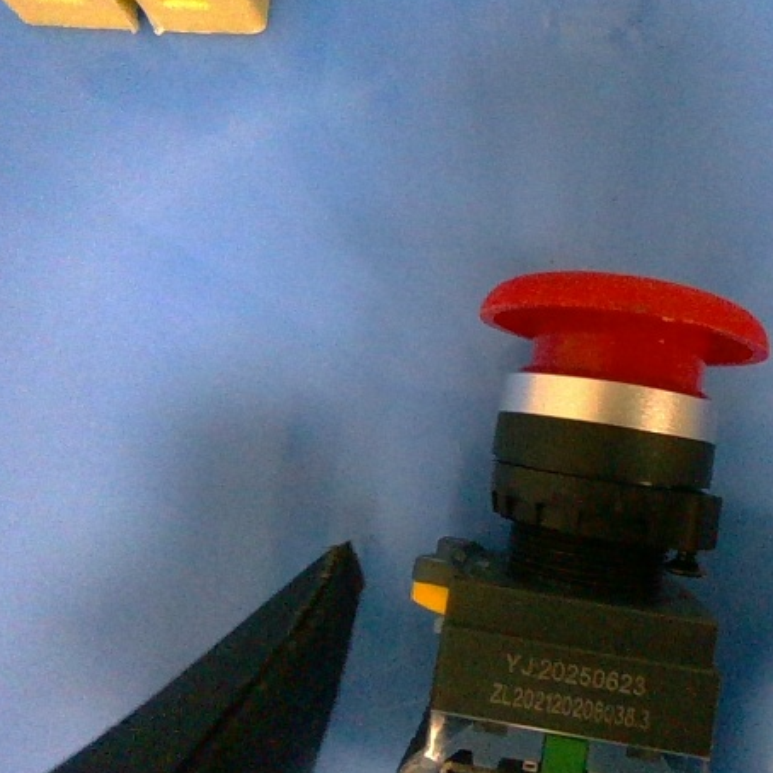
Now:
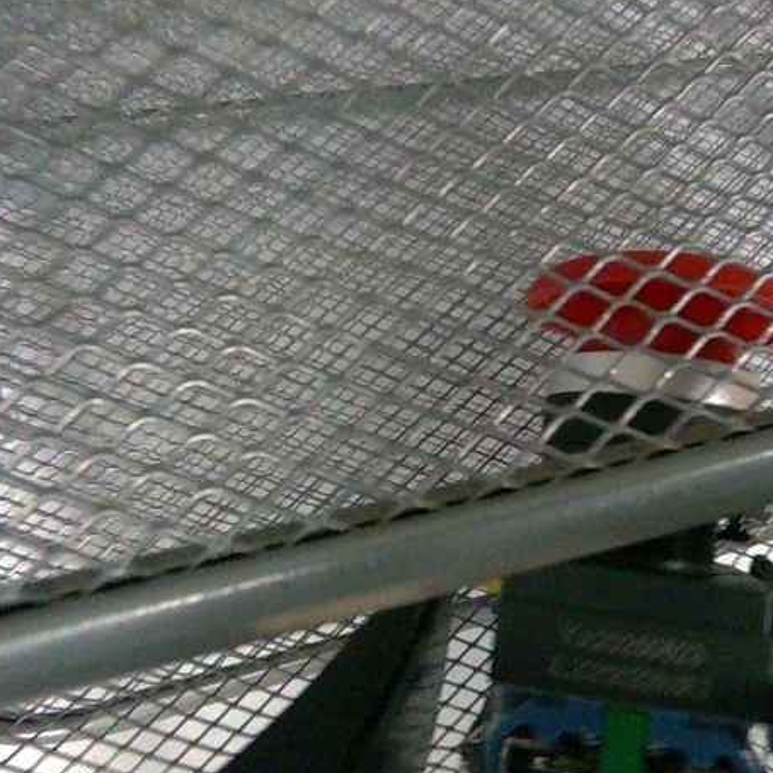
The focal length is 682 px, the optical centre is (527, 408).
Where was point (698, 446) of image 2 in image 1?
moved
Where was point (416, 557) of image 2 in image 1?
moved
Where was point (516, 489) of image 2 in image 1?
moved
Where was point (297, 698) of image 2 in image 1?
on the gripper
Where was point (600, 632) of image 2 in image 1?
moved
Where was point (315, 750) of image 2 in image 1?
on the gripper
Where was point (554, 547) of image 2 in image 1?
moved
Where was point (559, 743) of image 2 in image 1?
moved
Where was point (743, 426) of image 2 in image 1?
moved
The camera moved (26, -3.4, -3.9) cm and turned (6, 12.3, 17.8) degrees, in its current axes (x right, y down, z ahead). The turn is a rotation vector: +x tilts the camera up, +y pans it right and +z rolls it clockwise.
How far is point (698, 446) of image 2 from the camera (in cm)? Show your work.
In image 1: it moved, so can't triangulate
Depth ≈ 7.6 cm
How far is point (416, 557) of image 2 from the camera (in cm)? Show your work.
In image 1: it moved, so can't triangulate
Depth ≈ 7.2 cm
